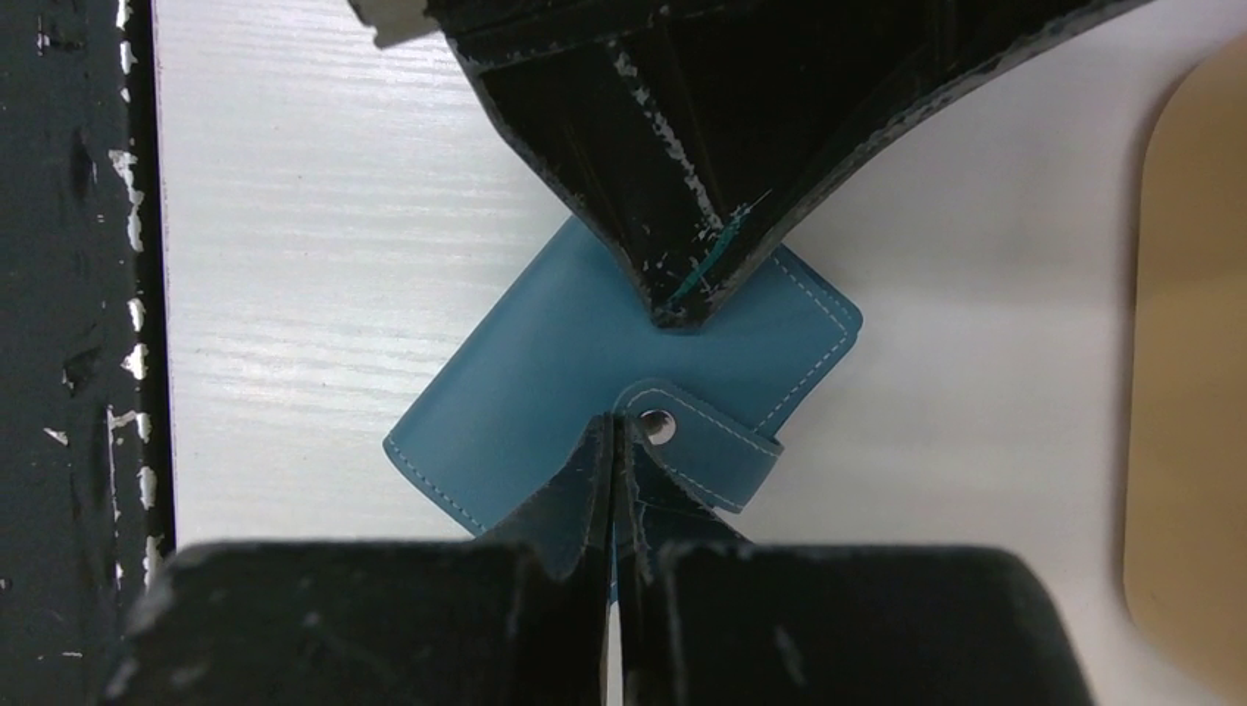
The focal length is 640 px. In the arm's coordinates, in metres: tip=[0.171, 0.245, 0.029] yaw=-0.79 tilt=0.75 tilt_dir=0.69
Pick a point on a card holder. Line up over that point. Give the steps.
Card holder: at (565, 359)
Where the gripper would land: (607, 404)
Error right in the picture ≈ -0.011 m
Error up in the picture ≈ 0.016 m
Picture right, in the arm's axes = (cos(yaw), sin(yaw)) = (cos(-0.79), sin(-0.79)) = (0.704, -0.710)
Picture up, in the arm's axes = (-sin(yaw), cos(yaw)) = (0.710, 0.704)
Move = error right × picture right + error up × picture up = -0.011 × (0.704, -0.710) + 0.016 × (0.710, 0.704) = (0.004, 0.019) m
New position = tip + move = (0.171, 0.245) + (0.004, 0.019) = (0.175, 0.264) m
Length of the move = √(0.004² + 0.019²) = 0.019 m
Lined up to begin with (within 0.02 m)? 0.019 < 0.02, so yes
